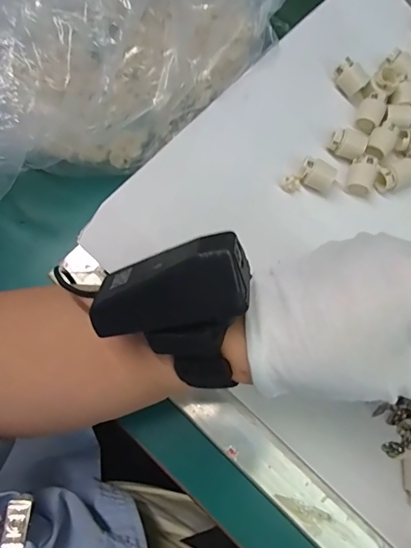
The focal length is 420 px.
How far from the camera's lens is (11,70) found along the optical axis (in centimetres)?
27.9

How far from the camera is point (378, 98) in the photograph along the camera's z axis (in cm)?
33.8

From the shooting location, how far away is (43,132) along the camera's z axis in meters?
0.296

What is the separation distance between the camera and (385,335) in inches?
6.63

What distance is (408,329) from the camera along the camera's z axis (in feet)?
0.554

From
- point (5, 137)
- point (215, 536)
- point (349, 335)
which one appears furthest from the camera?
point (215, 536)

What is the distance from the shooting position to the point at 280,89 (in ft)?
1.134

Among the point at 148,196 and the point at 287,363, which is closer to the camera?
the point at 287,363

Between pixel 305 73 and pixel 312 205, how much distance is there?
117 mm

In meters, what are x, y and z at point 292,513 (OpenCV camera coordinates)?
(0.052, 0.143, 0.251)

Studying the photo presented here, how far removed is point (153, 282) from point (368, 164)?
22.8 cm

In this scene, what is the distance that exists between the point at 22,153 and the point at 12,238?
0.269 ft

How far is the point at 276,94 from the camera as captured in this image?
34.4 centimetres

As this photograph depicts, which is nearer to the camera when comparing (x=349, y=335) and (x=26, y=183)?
(x=349, y=335)

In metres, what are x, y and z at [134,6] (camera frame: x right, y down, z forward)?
(-0.046, -0.174, 0.273)

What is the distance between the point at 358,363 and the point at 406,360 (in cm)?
2.1

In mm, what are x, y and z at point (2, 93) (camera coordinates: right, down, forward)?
(-134, -119, 276)

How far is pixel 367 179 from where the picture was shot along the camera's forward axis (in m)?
0.323

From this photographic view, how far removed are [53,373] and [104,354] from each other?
0.110 feet

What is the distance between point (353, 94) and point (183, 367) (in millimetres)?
275

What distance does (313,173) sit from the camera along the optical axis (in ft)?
1.052

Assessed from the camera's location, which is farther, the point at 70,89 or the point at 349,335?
the point at 70,89

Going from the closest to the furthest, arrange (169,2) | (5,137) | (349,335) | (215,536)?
(349,335)
(5,137)
(169,2)
(215,536)
